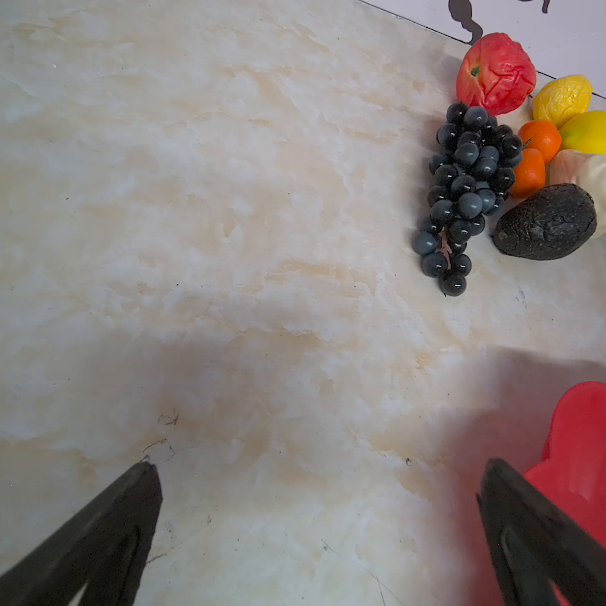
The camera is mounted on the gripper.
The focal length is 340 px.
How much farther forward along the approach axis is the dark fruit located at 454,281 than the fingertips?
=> 17.0 centimeters
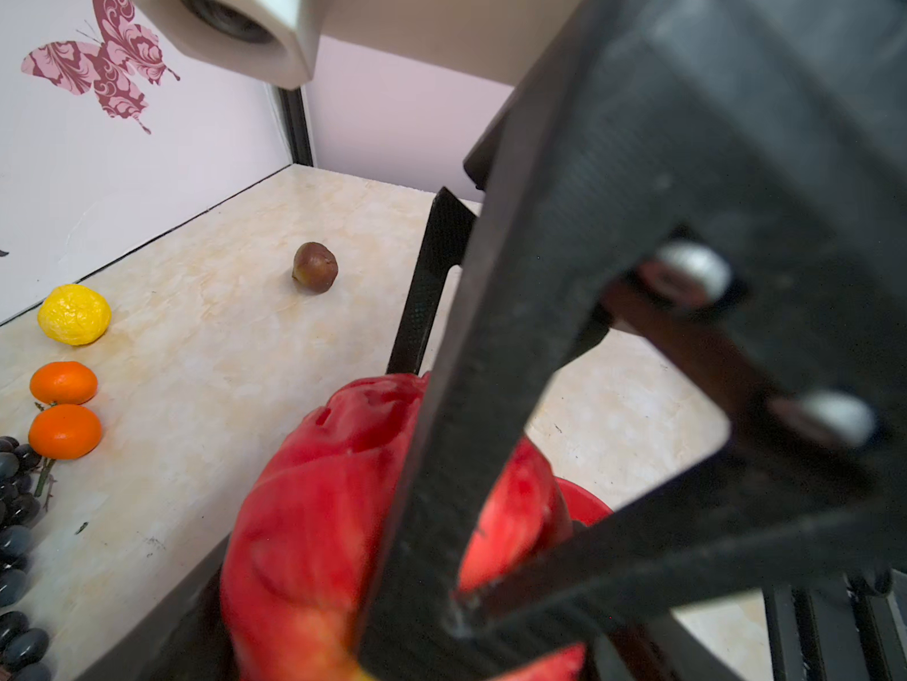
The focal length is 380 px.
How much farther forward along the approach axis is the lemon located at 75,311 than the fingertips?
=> 27.8 centimeters
